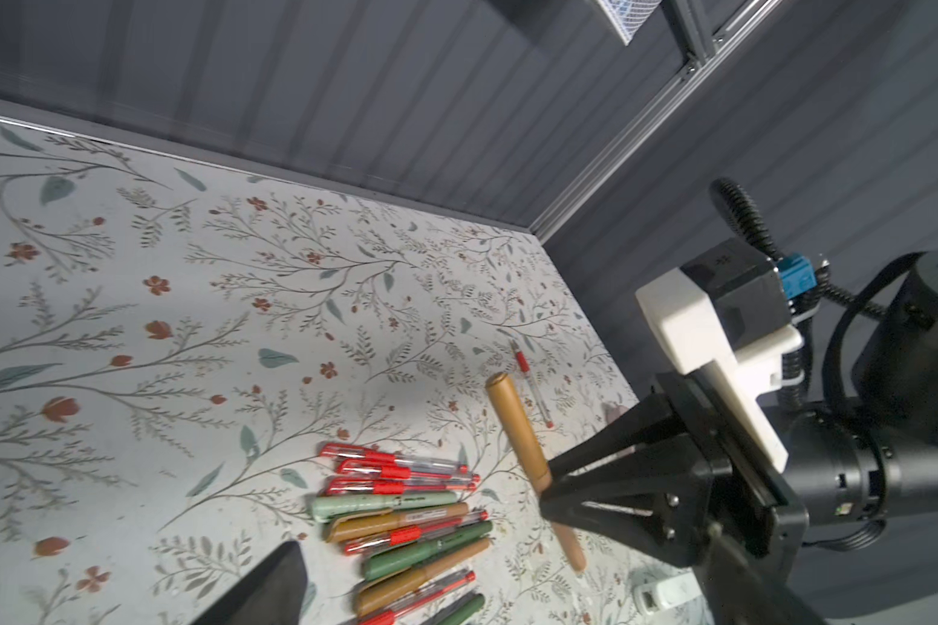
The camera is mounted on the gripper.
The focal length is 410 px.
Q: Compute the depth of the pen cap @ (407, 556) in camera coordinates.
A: 32.3 cm
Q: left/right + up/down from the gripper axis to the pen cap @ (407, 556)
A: Left: 7.5 cm and down: 20.9 cm
